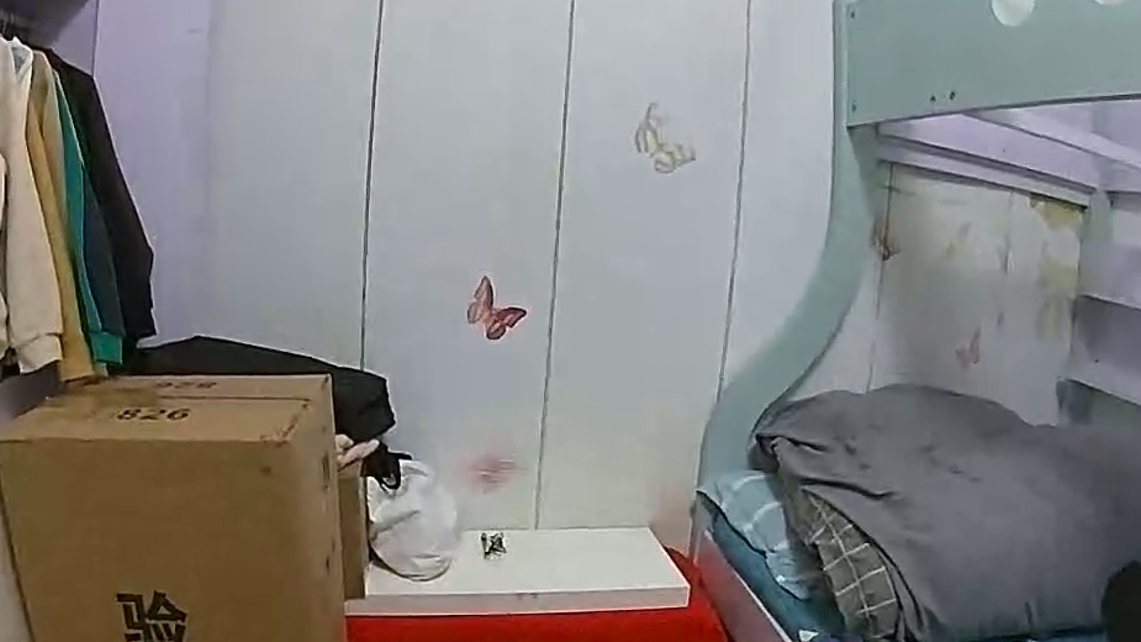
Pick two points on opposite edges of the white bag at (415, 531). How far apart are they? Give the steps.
Physical size ≈ 24.1 cm
Endpoints: (409, 459), (419, 579)
Size in the image = √((419 − 409)² + (579 − 459)²) = 120 px
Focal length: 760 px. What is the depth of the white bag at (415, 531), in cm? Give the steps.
Depth = focal length × physical size ÷ size in the image = 760 × 24.1 ÷ 120 = 152.6 cm
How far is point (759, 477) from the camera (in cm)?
158.3
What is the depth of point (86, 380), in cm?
111.7
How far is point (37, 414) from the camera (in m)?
0.937
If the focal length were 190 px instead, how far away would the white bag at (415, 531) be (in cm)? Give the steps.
Depth = focal length × physical size ÷ size in the image = 190 × 24.1 ÷ 120 = 38.2 cm
